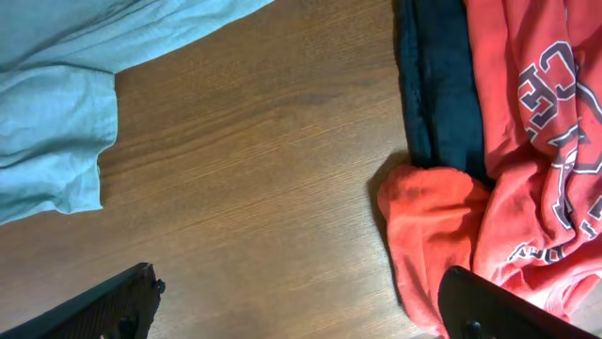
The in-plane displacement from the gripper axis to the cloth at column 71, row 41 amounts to 8.2 in to the left and 2.4 in up.
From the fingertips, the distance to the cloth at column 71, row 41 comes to 12.3 in.
